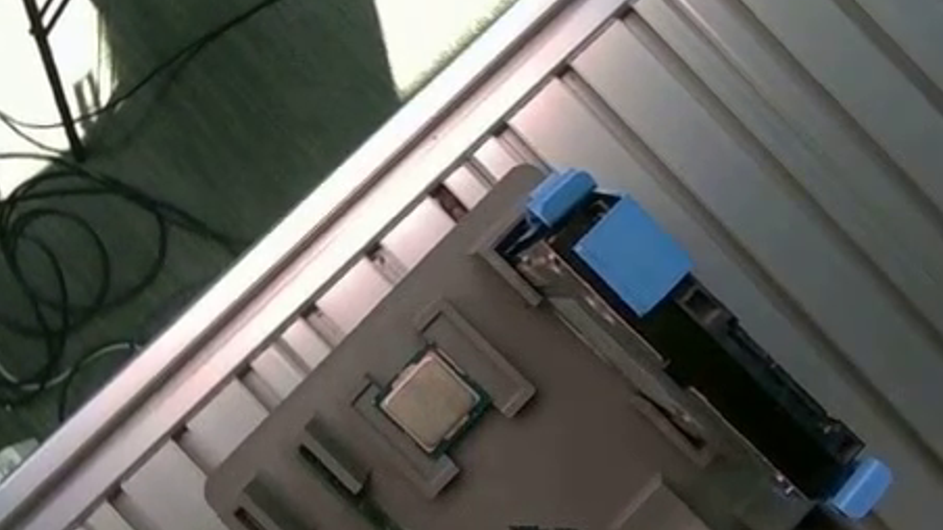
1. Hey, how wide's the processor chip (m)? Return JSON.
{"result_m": 0.03}
